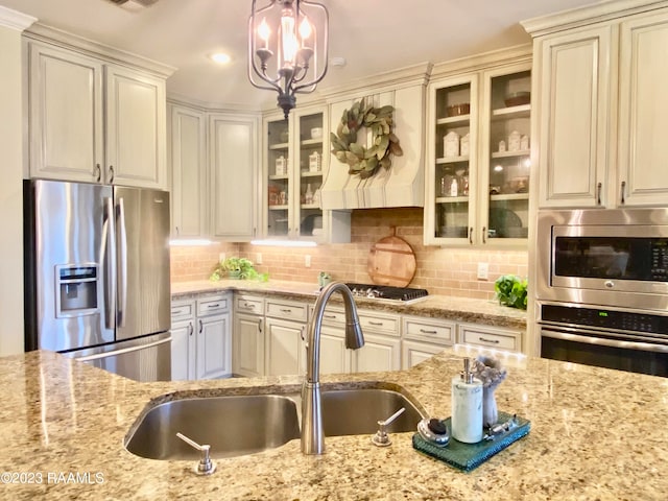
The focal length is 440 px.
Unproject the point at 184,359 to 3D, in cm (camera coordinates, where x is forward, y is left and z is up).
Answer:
(357, 121, -88)

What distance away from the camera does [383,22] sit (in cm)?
245

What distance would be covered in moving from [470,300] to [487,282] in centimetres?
18

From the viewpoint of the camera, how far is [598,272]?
88.5 inches

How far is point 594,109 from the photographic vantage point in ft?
7.45

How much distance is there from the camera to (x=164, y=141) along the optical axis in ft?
10.5

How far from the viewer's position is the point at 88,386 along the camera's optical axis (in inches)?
53.6

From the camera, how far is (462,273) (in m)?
3.36

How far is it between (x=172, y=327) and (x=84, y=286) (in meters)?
0.97

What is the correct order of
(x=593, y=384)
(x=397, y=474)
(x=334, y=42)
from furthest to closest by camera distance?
(x=334, y=42), (x=593, y=384), (x=397, y=474)

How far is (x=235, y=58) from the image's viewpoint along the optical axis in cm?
300

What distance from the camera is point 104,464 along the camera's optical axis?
3.00 feet

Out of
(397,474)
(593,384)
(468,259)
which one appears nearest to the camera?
(397,474)

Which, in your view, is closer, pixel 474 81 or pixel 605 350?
pixel 605 350

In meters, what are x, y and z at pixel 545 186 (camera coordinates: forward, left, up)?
(2.41, -1.15, 0.35)

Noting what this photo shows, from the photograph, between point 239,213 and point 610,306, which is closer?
point 610,306

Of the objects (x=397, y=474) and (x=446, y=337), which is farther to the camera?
(x=446, y=337)

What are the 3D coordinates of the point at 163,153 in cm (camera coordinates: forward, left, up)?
(318, 123, 70)

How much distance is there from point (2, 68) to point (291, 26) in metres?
1.65

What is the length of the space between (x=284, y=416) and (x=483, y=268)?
230cm

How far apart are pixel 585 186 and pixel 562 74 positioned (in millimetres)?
615

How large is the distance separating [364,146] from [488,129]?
3.02 ft

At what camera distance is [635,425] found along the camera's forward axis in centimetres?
111
